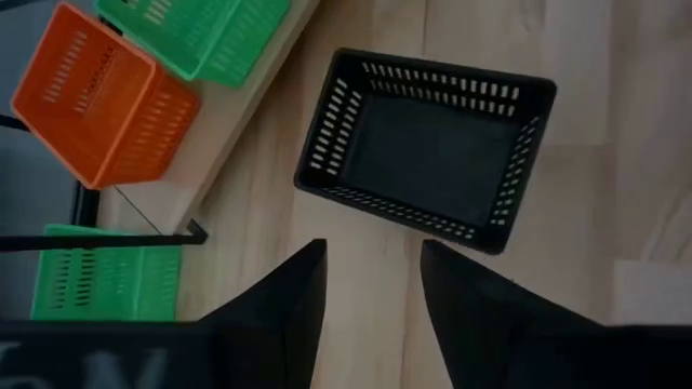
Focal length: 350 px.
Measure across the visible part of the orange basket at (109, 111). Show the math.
Actual size ≈ 14.9 cm
Opposite edges: (30, 61), (171, 157)
Size in pixels = √((171 − 30)² + (157 − 61)²) = 171 px
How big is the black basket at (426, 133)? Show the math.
Actual size ≈ 15.5 cm
Opposite edges: (320, 100), (530, 170)
Size in pixels = √((530 − 320)² + (170 − 100)²) = 221 px
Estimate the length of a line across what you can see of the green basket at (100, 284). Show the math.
Actual size ≈ 13.7 cm
Opposite edges: (37, 283), (177, 283)
Size in pixels = 177 − 37 = 140 px
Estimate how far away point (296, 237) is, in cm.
32.3
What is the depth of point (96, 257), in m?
0.384
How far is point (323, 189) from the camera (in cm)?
26.7
